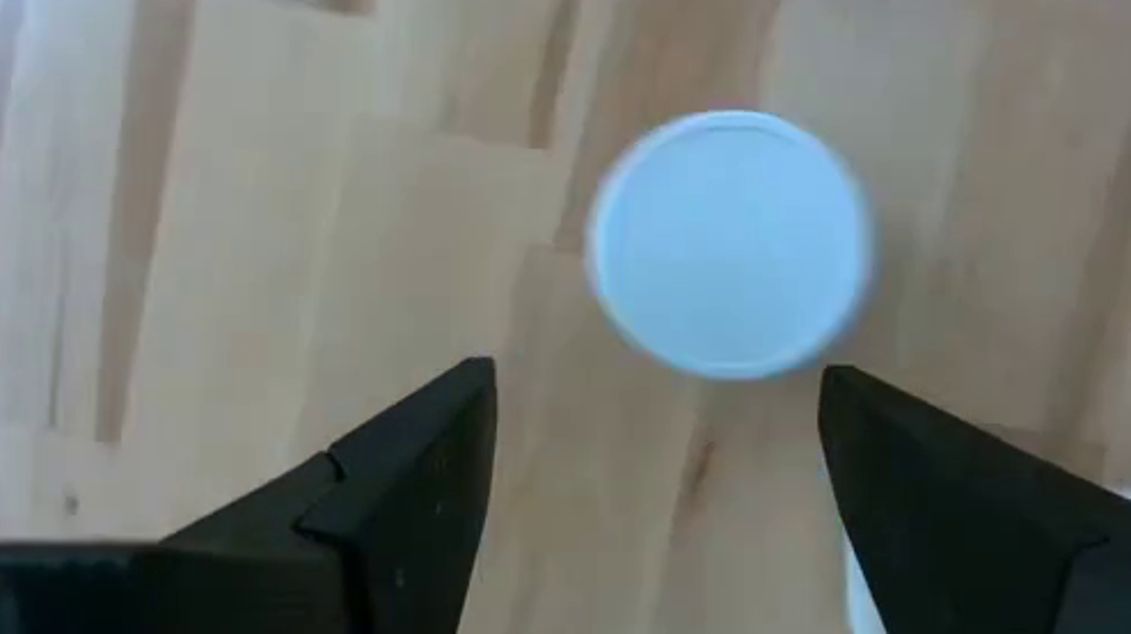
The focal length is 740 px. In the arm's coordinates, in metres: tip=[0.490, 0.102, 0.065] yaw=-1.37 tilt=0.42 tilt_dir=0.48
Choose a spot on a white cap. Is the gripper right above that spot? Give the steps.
White cap: pixel (731, 220)
Spot straight below the gripper: (680, 374)
Offset right in the image ≈ 0.008 m
Offset up in the image ≈ 0.025 m
Image right, in the arm's axes = (cos(yaw), sin(yaw)) = (cos(-1.37), sin(-1.37)) = (0.199, -0.980)
Image up, in the arm's axes = (-sin(yaw), cos(yaw)) = (0.980, 0.199)
Move = offset right × image right + offset up × image up = 0.008 × (0.199, -0.980) + 0.025 × (0.980, 0.199) = (0.026, -0.003) m
Goal = tip + move = (0.490, 0.102) + (0.026, -0.003) = (0.516, 0.099) m
Distance to move = √(0.026² + (-0.003)²) = 0.026 m
Lined up (within 0.02 m)? 0.026 ≥ 0.02, so no
